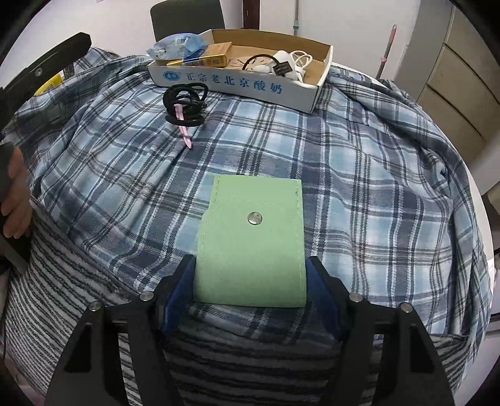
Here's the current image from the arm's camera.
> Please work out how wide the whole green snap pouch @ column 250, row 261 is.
roughly 7.0 cm
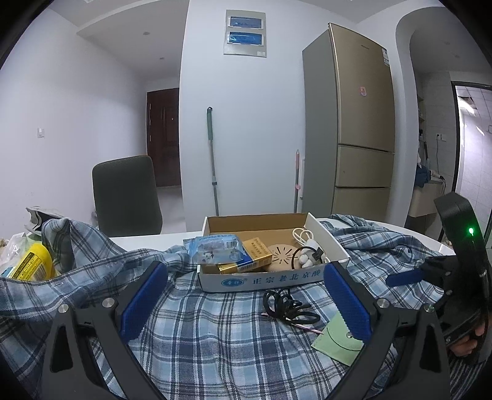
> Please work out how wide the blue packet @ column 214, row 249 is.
roughly 4.3 cm
